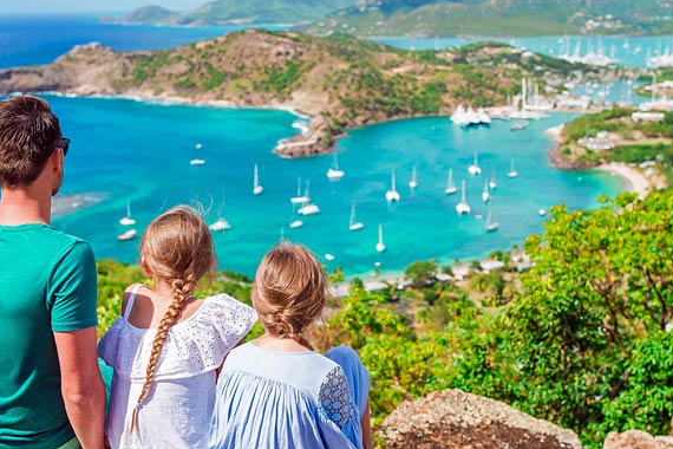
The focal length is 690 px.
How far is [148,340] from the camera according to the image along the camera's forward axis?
8.29ft

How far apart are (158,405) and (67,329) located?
47 cm

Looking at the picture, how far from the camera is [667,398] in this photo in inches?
238

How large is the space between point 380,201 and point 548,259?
131 ft

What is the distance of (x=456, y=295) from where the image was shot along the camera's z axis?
30.6 metres

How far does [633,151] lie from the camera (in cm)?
5682

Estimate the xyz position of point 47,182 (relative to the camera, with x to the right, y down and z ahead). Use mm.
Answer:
(-1029, -150, 2459)

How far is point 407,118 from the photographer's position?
79.0m

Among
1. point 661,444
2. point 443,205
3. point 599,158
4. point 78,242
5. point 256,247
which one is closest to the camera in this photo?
point 78,242

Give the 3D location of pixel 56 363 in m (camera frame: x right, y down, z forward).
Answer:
(-1.01, 0.50, 2.49)

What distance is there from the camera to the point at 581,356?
712 centimetres

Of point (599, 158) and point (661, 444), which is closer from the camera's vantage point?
point (661, 444)

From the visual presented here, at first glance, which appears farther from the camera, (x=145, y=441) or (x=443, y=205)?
(x=443, y=205)

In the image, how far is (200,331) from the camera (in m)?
2.51

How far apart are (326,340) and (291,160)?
53.4 meters

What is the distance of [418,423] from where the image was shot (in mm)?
4948

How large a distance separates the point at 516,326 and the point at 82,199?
4500 cm

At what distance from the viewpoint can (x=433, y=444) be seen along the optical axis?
473 centimetres

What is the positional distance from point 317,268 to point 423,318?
78.5 ft

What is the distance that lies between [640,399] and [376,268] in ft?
97.8

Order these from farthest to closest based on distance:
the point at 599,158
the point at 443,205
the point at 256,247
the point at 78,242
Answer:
1. the point at 599,158
2. the point at 443,205
3. the point at 256,247
4. the point at 78,242

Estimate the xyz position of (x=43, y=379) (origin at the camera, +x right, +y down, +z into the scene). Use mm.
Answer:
(-1054, 558, 2494)

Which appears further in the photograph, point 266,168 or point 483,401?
point 266,168
